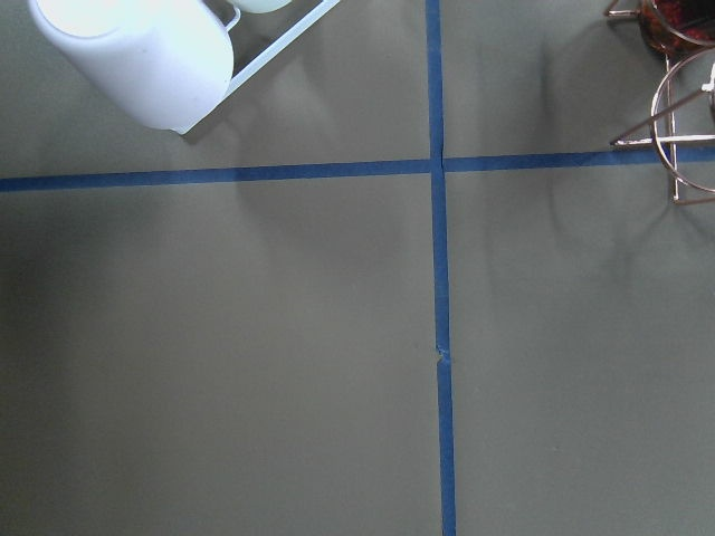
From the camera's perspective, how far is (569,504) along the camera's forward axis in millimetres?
367

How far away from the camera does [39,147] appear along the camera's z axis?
380 mm

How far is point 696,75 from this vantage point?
0.35 m

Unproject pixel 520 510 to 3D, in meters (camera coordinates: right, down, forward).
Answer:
(0.115, 0.171, 0.369)

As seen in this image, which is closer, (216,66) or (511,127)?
(216,66)

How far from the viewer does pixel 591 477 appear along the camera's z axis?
0.37 meters

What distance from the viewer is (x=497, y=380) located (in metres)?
0.37

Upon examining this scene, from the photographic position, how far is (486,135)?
36.3cm

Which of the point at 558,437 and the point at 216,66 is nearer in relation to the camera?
the point at 216,66

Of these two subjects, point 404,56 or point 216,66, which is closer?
point 216,66

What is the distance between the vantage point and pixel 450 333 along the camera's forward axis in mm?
368

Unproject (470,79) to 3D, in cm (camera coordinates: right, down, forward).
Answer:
(7.9, -13.4, 36.3)

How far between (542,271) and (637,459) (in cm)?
14.8

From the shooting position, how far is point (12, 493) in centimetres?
38.8

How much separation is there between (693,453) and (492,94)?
0.29m

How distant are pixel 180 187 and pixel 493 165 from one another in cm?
22.4

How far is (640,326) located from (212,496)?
0.33 metres

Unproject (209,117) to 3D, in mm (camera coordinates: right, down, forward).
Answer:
(-107, -110, 373)

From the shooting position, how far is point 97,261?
1.247 feet

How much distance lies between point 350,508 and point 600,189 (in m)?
0.29

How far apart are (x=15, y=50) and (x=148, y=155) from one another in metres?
0.13
